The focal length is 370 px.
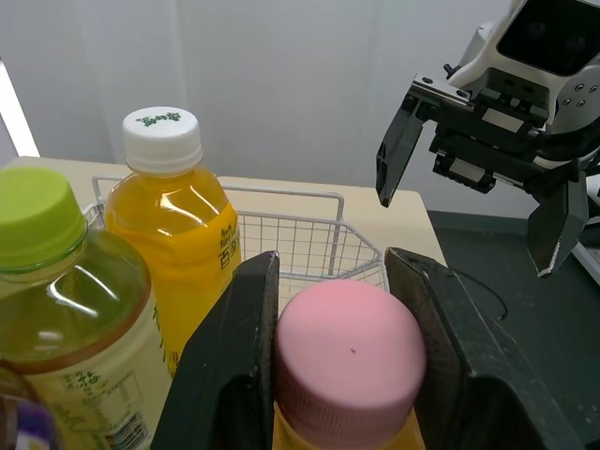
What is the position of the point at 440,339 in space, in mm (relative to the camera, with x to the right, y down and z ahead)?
(25, 20, 66)

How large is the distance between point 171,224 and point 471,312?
132 mm

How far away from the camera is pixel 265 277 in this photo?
0.081 meters

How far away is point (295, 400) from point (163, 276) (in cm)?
12.0

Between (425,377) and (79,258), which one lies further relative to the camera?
(79,258)

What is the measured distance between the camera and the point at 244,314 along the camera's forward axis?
6.8 cm

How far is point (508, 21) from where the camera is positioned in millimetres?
163

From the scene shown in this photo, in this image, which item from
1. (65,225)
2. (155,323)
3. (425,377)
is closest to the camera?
(425,377)

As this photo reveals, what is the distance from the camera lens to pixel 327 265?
18.42 inches

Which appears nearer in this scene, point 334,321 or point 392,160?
point 334,321

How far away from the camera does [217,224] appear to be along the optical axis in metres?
0.173

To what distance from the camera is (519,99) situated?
0.177 metres

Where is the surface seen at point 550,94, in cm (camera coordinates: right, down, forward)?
(12.0, -6.4, 17.7)

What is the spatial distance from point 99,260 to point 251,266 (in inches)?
2.90

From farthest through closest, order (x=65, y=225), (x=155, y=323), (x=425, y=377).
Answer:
1. (x=155, y=323)
2. (x=65, y=225)
3. (x=425, y=377)

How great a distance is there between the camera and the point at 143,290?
0.140 meters

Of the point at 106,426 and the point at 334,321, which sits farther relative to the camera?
the point at 106,426

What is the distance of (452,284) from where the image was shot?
7.4 cm

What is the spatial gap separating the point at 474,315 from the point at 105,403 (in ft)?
0.449

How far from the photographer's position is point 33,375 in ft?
0.378

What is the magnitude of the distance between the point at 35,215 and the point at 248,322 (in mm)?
77

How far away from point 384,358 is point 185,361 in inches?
1.46

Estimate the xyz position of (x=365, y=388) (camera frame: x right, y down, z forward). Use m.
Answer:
(0.011, 0.030, 0.067)
